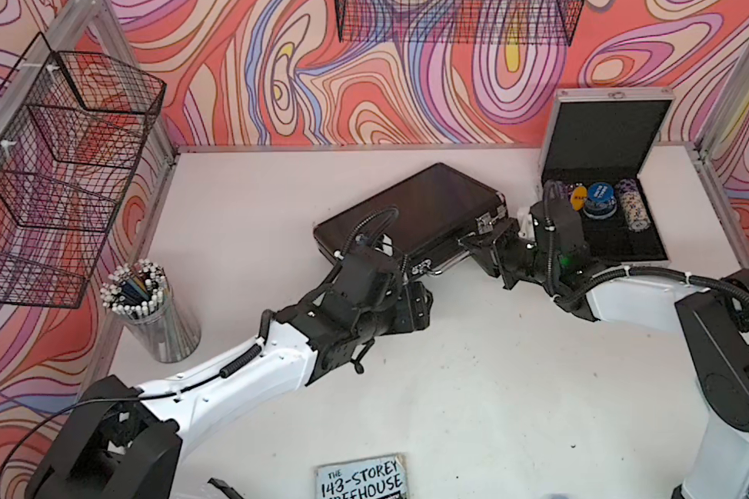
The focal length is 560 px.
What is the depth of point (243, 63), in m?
1.098
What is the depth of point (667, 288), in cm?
59.4
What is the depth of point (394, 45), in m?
1.081
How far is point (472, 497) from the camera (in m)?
0.792
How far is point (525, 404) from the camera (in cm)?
88.0
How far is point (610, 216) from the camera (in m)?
1.073
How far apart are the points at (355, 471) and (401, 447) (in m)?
0.080
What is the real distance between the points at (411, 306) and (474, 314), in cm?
24.1
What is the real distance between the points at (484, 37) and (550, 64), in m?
0.146
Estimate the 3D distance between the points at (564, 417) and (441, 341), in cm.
22.1
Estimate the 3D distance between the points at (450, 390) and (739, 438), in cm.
44.2
